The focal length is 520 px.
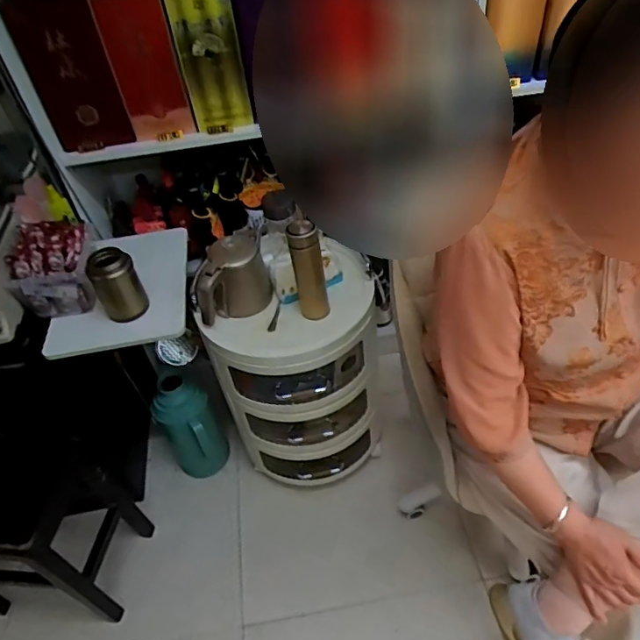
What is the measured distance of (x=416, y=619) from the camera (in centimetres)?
126.2

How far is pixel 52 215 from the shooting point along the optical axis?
3.607 ft

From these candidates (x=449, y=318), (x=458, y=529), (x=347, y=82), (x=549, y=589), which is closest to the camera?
(x=449, y=318)

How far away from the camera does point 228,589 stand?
1.32 meters

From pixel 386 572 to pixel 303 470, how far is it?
1.103 feet

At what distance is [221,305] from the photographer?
3.677ft

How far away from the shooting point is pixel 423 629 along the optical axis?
124.8 centimetres

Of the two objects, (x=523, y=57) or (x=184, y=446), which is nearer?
(x=523, y=57)

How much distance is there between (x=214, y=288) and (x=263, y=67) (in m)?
0.52

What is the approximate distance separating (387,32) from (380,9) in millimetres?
49

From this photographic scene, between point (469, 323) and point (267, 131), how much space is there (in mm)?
781

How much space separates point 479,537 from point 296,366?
0.67 meters

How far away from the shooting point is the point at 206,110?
1170 mm

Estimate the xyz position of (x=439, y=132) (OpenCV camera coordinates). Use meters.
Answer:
(0.290, -0.453, 1.259)

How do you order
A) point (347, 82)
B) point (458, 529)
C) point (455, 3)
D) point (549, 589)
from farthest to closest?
1. point (458, 529)
2. point (347, 82)
3. point (455, 3)
4. point (549, 589)

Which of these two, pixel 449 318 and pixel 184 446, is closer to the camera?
pixel 449 318

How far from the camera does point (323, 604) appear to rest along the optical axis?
4.293ft

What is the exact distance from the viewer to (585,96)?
1.33m

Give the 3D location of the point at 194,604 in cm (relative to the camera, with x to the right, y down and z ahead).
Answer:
(-31.7, 71.7, 130.9)

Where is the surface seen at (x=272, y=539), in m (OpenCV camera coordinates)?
(-0.127, 0.583, 1.379)

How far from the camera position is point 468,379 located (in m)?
0.75

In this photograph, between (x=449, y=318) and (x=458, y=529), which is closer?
(x=449, y=318)

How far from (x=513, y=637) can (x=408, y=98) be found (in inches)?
43.69
